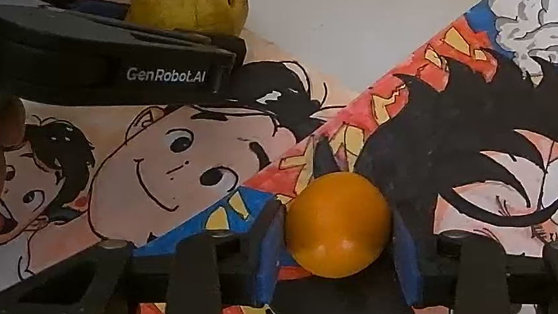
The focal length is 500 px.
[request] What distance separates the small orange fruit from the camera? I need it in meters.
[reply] 0.136 m
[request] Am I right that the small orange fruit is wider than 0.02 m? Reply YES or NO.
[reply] YES
